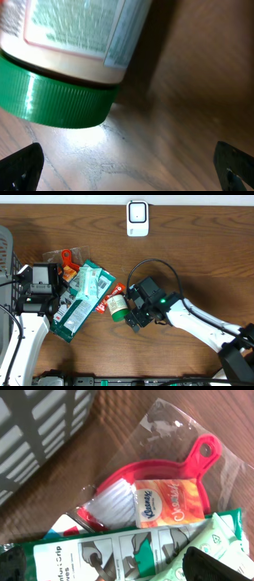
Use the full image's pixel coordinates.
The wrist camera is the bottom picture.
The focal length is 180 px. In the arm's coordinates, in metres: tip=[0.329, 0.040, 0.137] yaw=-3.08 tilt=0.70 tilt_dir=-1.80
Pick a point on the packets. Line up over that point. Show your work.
Packets: at (149, 553)
Where the gripper would land: (78, 541)
Gap right in the picture ≈ 0.085 m
Gap up in the picture ≈ -0.014 m
Picture right, in the arm's axes = (cos(yaw), sin(yaw)) = (cos(-3.08), sin(-3.08)) = (-0.998, -0.062)
Picture up, in the arm's axes = (-sin(yaw), cos(yaw)) = (0.062, -0.998)
Move = gap right · picture right + gap up · picture up = 0.085 · (-0.998, -0.062) + (-0.014) · (0.062, -0.998) = (-0.086, 0.009) m
Goal = tip + move = (0.329, 0.040) + (-0.086, 0.009) = (0.243, 0.049) m
Length of the move = √((-0.086)² + 0.009²) = 0.086 m
Lined up before moving (within 0.02 m)? 0.086 ≥ 0.02, so no
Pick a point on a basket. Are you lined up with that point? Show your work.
Basket: at (8, 440)
Where the gripper would land: (78, 541)
Gap right in the picture ≈ -0.054 m
Gap up in the picture ≈ 0.058 m
Picture right, in the arm's axes = (cos(yaw), sin(yaw)) = (cos(-3.08), sin(-3.08)) = (-0.998, -0.062)
Picture up, in the arm's axes = (-sin(yaw), cos(yaw)) = (0.062, -0.998)
Move = gap right · picture right + gap up · picture up = -0.054 · (-0.998, -0.062) + 0.058 · (0.062, -0.998) = (0.057, -0.055) m
Goal = tip + move = (0.329, 0.040) + (0.057, -0.055) = (0.386, -0.015) m
Length of the move = √(0.057² + (-0.055)²) = 0.079 m
Lined up (within 0.02 m)? 0.079 ≥ 0.02, so no
